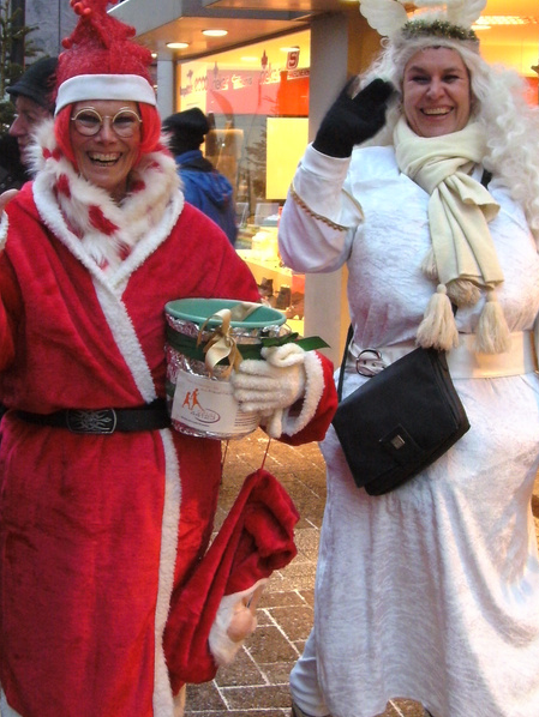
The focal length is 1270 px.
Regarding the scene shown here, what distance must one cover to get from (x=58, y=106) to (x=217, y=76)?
37.0 ft

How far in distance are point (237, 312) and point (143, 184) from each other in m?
0.46

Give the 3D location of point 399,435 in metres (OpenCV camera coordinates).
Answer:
(0.31, 0.19, 3.07)

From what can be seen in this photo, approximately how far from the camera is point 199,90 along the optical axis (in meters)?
15.1

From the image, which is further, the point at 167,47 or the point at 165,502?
the point at 167,47

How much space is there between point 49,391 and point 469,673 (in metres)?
1.23

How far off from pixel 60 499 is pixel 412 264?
1.05 meters

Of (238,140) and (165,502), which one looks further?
(238,140)

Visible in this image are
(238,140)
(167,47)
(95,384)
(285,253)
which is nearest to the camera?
(95,384)

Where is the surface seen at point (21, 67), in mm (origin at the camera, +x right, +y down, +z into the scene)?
(-1829, -2143, 9348)

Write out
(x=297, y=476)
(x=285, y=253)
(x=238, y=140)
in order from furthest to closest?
1. (x=238, y=140)
2. (x=297, y=476)
3. (x=285, y=253)

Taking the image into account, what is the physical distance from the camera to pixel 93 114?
2.95m

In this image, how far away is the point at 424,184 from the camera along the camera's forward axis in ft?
10.7

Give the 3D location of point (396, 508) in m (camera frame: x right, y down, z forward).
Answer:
(0.32, 0.38, 3.22)

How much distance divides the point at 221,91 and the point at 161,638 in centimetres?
1132

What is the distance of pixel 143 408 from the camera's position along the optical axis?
117 inches

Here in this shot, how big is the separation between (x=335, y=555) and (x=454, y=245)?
86 cm

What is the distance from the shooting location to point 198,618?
9.90 ft

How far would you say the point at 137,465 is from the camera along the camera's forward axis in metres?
2.93

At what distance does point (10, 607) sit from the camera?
2974 mm

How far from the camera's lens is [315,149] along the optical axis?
3250mm

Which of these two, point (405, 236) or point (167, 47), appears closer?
point (405, 236)

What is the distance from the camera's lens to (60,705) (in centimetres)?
288
